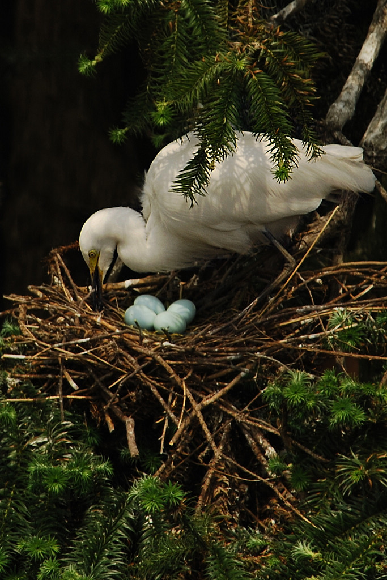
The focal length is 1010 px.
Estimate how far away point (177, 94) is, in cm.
93.5
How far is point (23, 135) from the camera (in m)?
1.35
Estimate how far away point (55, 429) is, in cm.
109.5
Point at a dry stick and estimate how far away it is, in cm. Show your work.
Location: (299, 263)
Edge pixels: (260, 316), (337, 205)
Size in pixels = sqrt((337 - 260)**2 + (316 - 205)**2) = 135 px
Real size ~ 16.5 cm
Distance from the camera = focal length * real size / size in pixels = 1010 * 16.5 / 135 = 123.4 cm
